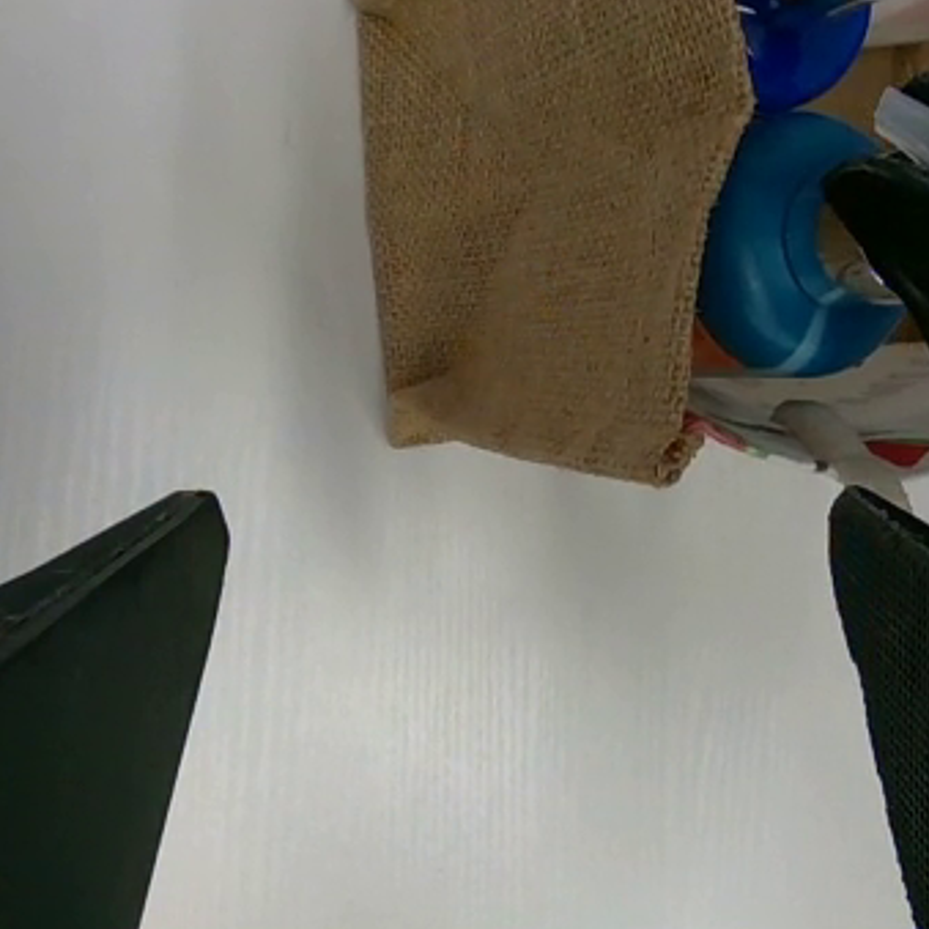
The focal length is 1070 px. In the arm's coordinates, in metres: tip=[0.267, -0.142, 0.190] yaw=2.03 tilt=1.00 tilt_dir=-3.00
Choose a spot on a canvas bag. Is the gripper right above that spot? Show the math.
Canvas bag: pixel (538, 187)
Going straight down, the gripper lands at: (258, 479)
Error right in the image ≈ 0.051 m
Error up in the image ≈ 0.073 m
Image right, in the arm's axes = (cos(yaw), sin(yaw)) = (cos(2.03), sin(2.03)) = (-0.443, 0.896)
Image up, in the arm's axes = (-sin(yaw), cos(yaw)) = (-0.896, -0.443)
Move = error right × image right + error up × image up = 0.051 × (-0.443, 0.896) + 0.073 × (-0.896, -0.443) = (-0.088, 0.013) m
Target = tip + move = (0.267, -0.142) + (-0.088, 0.013) = (0.179, -0.129) m
Length of the move = √((-0.088)² + 0.013²) = 0.089 m
Lined up (within 0.02 m)? 0.089 ≥ 0.02, so no
